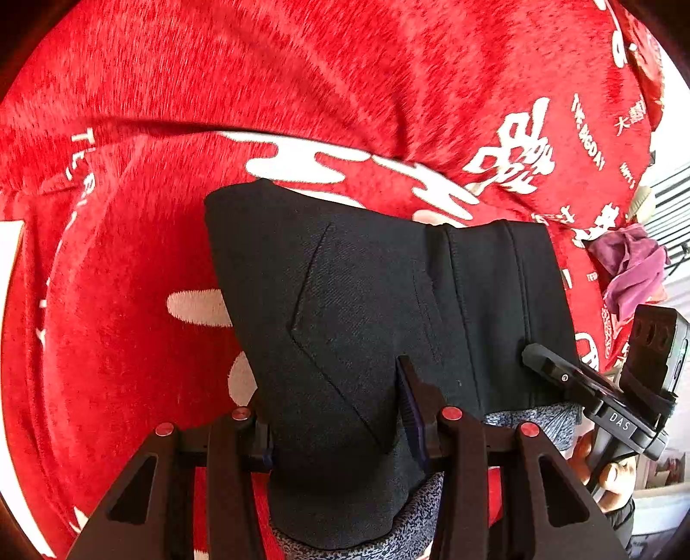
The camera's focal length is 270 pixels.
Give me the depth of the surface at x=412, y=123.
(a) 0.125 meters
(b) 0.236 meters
(b)

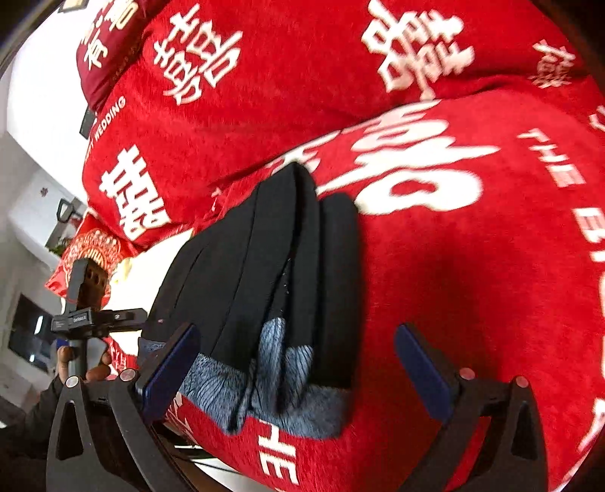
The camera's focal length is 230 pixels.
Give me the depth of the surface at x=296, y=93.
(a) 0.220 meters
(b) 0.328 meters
(b)

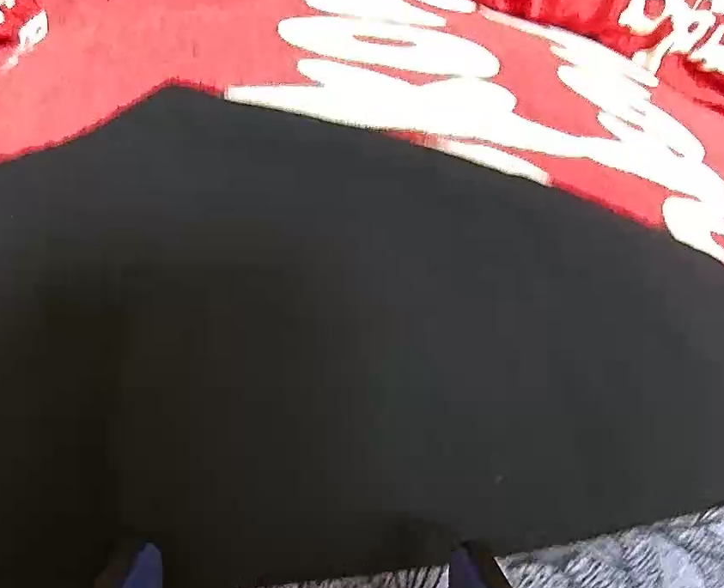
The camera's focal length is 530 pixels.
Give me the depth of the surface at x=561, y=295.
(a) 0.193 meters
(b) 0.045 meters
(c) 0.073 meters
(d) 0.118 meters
(a)

